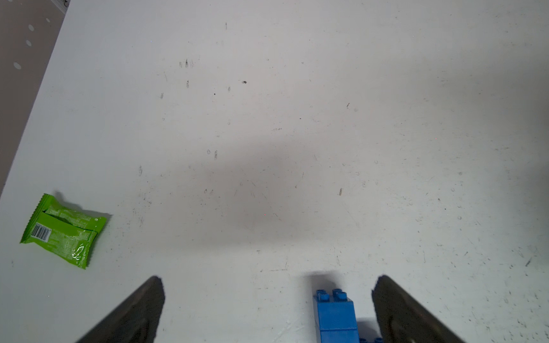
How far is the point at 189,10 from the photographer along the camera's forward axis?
35.3cm

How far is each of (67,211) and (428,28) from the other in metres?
0.534

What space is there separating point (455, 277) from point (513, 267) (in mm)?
58

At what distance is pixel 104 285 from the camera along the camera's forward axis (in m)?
0.231

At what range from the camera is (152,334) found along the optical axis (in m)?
0.087

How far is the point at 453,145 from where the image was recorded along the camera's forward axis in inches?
10.44

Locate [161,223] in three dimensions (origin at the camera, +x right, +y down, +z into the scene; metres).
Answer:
(-0.133, 0.056, 0.249)

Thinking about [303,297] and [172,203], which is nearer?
[303,297]

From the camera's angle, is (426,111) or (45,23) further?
(45,23)

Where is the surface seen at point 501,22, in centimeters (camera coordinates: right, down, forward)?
(33.0, -20.3, 31.8)

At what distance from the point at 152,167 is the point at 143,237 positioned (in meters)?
0.080

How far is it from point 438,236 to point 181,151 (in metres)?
0.310

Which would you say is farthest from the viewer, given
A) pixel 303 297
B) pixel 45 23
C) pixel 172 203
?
pixel 45 23

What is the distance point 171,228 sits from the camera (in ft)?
0.809

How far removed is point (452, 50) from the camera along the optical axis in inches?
12.08

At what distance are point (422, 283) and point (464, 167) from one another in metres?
0.134

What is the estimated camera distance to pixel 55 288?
0.231 m

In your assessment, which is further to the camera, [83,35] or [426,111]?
[83,35]

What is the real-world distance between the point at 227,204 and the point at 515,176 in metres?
0.327

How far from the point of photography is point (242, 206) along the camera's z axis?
251mm

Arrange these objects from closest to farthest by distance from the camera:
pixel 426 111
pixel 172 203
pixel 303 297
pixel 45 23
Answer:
pixel 303 297, pixel 172 203, pixel 426 111, pixel 45 23

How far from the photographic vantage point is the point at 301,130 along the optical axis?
0.910 feet

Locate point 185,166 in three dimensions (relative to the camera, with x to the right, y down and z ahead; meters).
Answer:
(-0.113, -0.006, 0.269)
